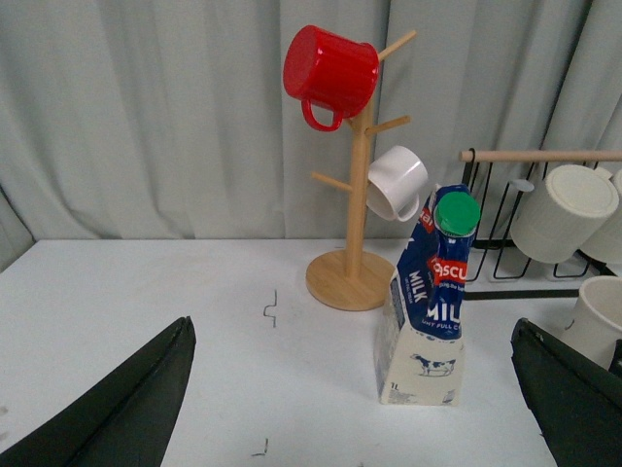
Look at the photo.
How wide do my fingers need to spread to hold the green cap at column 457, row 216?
My estimate is 3 cm.
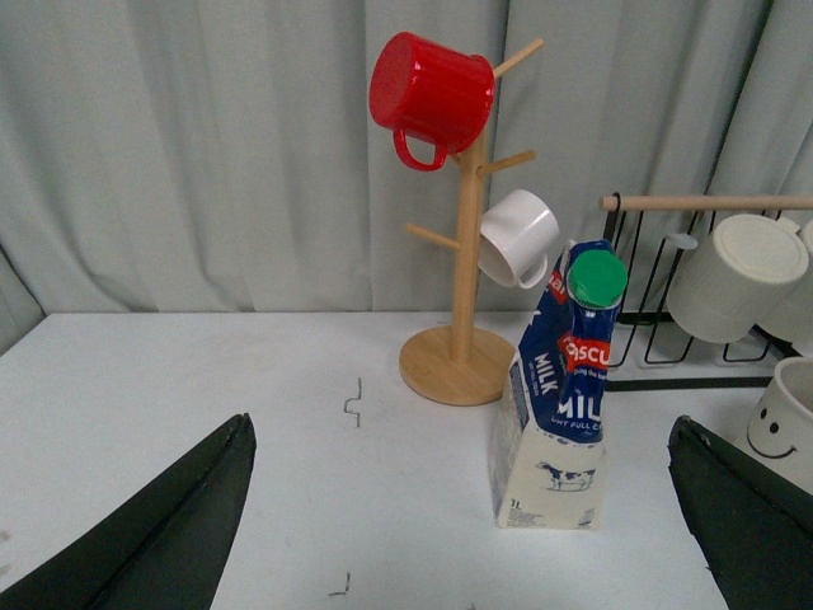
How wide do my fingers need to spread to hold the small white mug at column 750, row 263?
My estimate is 8 cm.
